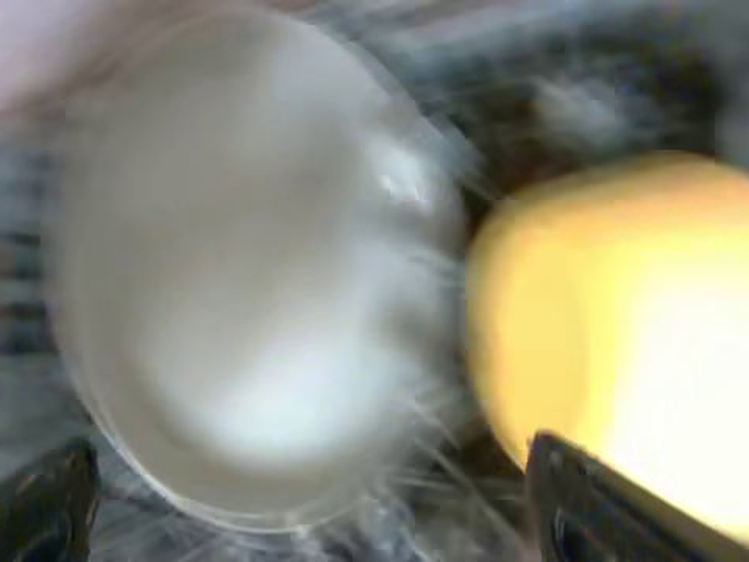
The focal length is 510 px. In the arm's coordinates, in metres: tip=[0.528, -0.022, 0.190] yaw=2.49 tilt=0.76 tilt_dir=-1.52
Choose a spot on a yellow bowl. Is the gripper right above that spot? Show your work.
Yellow bowl: at (660, 327)
Going straight down, the gripper lands at: (471, 396)
Offset right in the picture ≈ 0.059 m
Offset up in the picture ≈ 0.026 m
Picture right, in the arm's axes = (cos(yaw), sin(yaw)) = (cos(2.49), sin(2.49)) = (-0.795, 0.606)
Picture up, in the arm's axes = (-sin(yaw), cos(yaw)) = (-0.606, -0.795)
Move = offset right * picture right + offset up * picture up = 0.059 * (-0.795, 0.606) + 0.026 * (-0.606, -0.795) = (-0.063, 0.015) m
Goal = tip + move = (0.528, -0.022) + (-0.063, 0.015) = (0.465, -0.007) m
Distance to move = sqrt((-0.063)^2 + 0.015^2) = 0.065 m
Lined up (within 0.02 m)? 0.065 >= 0.02, so no
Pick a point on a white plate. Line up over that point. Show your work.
White plate: at (253, 297)
Going straight down, the gripper lands at: (471, 396)
Offset right in the picture ≈ -0.114 m
Offset up in the picture ≈ 0.042 m
Picture right, in the arm's axes = (cos(yaw), sin(yaw)) = (cos(2.49), sin(2.49)) = (-0.795, 0.606)
Picture up, in the arm's axes = (-sin(yaw), cos(yaw)) = (-0.606, -0.795)
Move = offset right * picture right + offset up * picture up = -0.114 * (-0.795, 0.606) + 0.042 * (-0.606, -0.795) = (0.065, -0.102) m
Goal = tip + move = (0.528, -0.022) + (0.065, -0.102) = (0.593, -0.124) m
Distance to move = sqrt(0.065^2 + (-0.102)^2) = 0.121 m
Lined up to begin with (within 0.02 m)? 0.121 >= 0.02, so no
